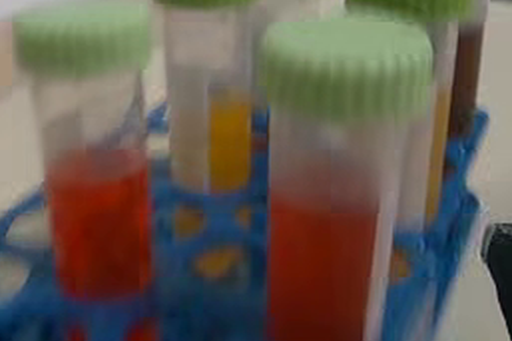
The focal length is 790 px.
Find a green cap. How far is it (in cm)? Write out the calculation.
Position in the image: (353, 66)
Edge pixels: (261, 67), (431, 67)
Span in pixels = 431 − 261 = 170 px
Physical span ≈ 3.3 cm
Distance = focal length × physical span / span in pixels = 790 × 3.3 / 170 = 15.3 cm
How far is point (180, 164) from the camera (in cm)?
26.0
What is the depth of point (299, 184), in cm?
16.8
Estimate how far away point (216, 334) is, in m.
0.20
